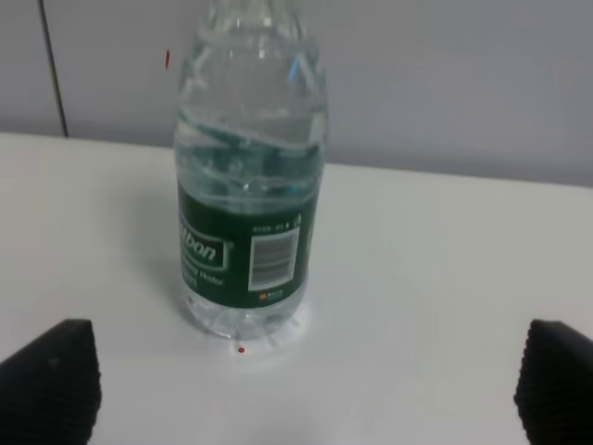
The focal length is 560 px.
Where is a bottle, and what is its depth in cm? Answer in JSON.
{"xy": [252, 130], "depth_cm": 19.3}
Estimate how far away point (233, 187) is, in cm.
20.2
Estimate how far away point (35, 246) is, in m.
0.30
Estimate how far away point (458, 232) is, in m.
0.35
